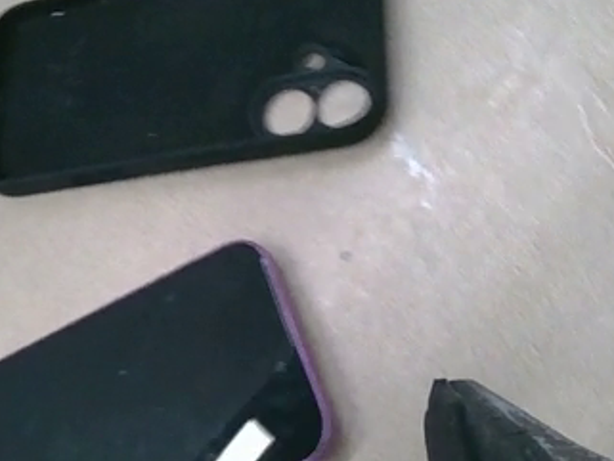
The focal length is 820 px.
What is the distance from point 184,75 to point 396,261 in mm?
99

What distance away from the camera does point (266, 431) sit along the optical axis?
22.7 centimetres

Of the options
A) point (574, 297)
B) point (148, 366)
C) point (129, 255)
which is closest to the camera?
point (574, 297)

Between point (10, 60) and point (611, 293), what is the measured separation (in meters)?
0.23

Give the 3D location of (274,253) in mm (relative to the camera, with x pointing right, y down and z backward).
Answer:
(-10, 7, -254)

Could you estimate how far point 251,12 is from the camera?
0.912ft

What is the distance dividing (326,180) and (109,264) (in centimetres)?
7.8

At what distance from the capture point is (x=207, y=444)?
0.23 m

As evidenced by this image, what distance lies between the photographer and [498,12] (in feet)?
0.84

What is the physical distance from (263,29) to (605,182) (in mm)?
118

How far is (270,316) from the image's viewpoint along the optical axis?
237 mm

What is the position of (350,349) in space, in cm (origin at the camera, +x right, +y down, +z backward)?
(1.2, 3.4, -23.8)

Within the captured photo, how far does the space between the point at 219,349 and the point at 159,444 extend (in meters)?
0.03

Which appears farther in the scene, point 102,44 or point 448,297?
point 102,44

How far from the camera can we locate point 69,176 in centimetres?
27.6

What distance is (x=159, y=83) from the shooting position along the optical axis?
28.1cm

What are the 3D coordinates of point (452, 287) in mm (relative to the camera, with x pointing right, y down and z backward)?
(40, 16, -234)

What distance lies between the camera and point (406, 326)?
23.5 cm

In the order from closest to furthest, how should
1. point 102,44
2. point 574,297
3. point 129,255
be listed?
point 574,297, point 129,255, point 102,44

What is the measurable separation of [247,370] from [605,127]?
12.1cm

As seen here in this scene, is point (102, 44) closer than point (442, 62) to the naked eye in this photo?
No

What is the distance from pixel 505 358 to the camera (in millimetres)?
224

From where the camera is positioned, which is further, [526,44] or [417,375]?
[526,44]
